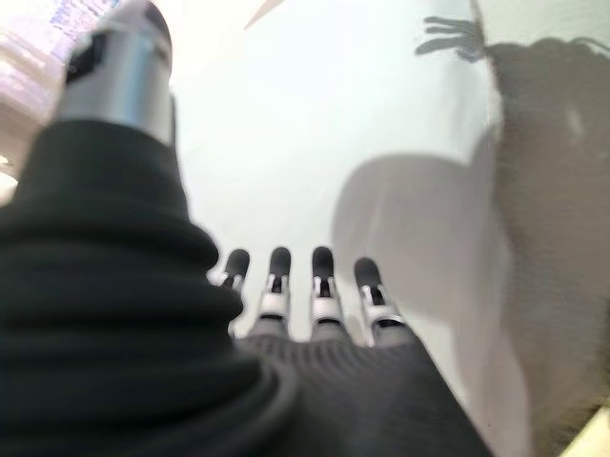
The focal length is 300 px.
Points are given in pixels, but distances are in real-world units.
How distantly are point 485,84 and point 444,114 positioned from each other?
66 mm

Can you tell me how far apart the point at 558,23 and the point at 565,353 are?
36.9 centimetres

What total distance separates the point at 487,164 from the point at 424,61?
171mm

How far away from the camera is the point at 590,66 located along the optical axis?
32.6 cm

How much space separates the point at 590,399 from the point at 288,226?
1.179ft

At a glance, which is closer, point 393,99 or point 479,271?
point 479,271

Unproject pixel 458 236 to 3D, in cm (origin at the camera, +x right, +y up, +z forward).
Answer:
(17.6, -3.0, 30.1)

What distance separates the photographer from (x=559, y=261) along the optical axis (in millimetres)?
283

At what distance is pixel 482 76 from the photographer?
14.58 inches

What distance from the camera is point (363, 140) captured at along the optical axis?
395mm

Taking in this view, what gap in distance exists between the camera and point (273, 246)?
405mm

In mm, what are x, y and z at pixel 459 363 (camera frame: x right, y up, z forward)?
(159, -141, 270)

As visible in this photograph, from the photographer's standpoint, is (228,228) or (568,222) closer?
(568,222)

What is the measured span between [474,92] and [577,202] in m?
0.162

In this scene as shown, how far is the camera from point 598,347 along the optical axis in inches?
11.09

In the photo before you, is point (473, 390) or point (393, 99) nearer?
point (473, 390)

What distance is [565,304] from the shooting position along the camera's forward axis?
0.278 metres

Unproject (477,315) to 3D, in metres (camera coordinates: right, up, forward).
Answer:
(0.179, -0.101, 0.278)

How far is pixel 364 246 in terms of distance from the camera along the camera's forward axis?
330 millimetres

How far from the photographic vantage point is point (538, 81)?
343 mm

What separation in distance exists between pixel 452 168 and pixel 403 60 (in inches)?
7.40
